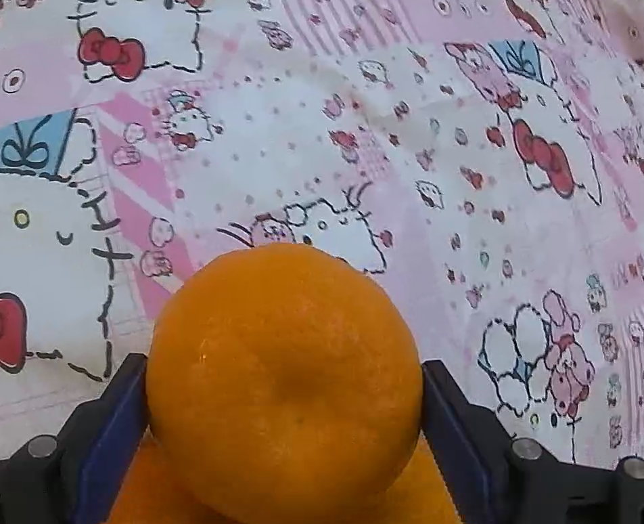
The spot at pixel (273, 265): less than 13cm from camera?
yes
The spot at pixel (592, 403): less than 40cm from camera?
yes
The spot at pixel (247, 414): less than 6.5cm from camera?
no
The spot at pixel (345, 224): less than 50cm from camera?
yes
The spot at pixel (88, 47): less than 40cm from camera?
yes
